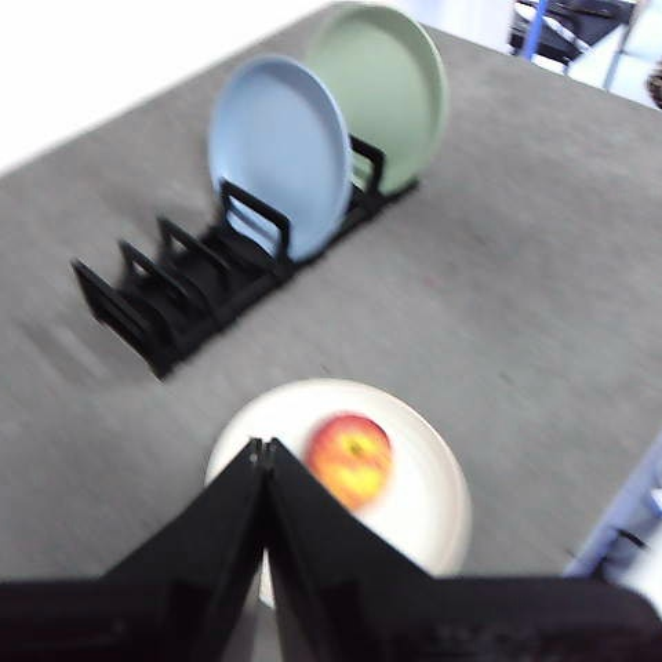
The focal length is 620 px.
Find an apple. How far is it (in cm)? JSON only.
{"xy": [350, 448], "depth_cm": 48.8}
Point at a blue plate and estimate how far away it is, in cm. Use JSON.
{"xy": [279, 137], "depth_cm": 66.3}
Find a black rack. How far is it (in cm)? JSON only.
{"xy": [173, 299], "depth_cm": 64.7}
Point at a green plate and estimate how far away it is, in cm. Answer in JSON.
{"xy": [374, 58], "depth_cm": 70.2}
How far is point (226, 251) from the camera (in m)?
0.684
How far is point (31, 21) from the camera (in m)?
0.756
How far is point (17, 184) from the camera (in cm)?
81.8
